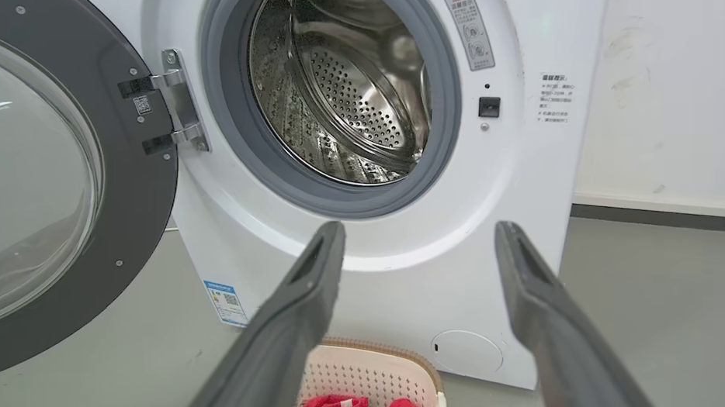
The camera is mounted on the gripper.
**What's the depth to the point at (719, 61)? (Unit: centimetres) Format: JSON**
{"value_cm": 72.2}

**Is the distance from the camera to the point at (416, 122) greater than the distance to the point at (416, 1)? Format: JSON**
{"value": true}

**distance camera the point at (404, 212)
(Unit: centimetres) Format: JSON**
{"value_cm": 51.9}

